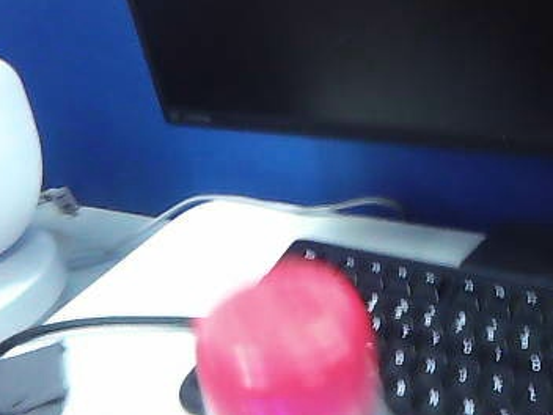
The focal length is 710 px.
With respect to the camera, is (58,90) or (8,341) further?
(58,90)

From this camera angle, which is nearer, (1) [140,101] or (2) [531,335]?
(2) [531,335]

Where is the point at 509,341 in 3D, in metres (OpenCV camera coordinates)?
(0.128, 0.074, 0.379)

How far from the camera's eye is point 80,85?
677 mm

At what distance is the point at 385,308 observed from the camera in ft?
1.389

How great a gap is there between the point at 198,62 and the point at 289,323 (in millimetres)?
335

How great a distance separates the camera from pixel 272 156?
1.988 feet

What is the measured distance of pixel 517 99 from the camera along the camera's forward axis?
0.336m

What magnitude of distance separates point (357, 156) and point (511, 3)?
256 mm

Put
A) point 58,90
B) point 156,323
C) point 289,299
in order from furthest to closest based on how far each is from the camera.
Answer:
point 58,90, point 156,323, point 289,299

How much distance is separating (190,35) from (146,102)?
0.236 meters

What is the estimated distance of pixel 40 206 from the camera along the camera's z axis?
0.769 metres

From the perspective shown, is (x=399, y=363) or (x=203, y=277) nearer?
(x=399, y=363)

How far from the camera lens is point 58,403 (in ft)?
1.461

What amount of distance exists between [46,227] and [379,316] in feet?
1.395

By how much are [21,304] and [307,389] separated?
510 millimetres

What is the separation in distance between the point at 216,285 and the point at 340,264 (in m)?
0.113

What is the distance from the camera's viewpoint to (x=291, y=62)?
1.287 ft

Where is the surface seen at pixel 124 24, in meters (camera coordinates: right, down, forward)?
(-0.123, -0.150, 0.610)

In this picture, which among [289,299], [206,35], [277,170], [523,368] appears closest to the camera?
[289,299]

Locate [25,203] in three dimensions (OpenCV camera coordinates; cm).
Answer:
(-18.9, -0.2, 56.8)

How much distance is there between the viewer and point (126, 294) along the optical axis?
54.3cm

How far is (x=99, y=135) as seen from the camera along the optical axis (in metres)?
0.700
